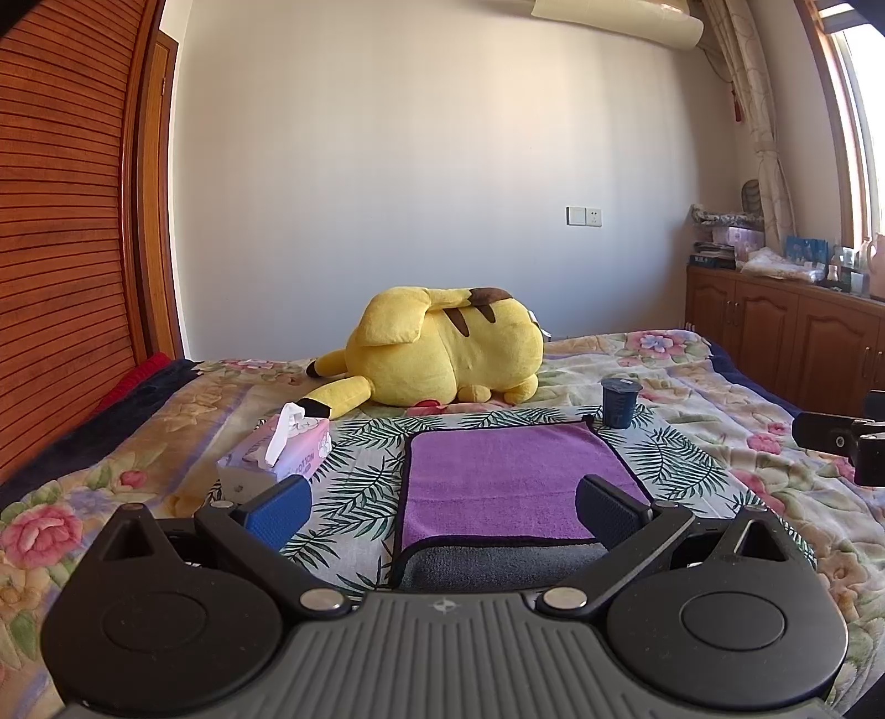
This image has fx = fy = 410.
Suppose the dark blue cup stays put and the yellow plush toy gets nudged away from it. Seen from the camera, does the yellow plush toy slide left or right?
Left.
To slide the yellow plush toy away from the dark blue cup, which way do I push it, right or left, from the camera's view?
Left.
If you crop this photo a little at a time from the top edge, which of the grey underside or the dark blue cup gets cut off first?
The dark blue cup.
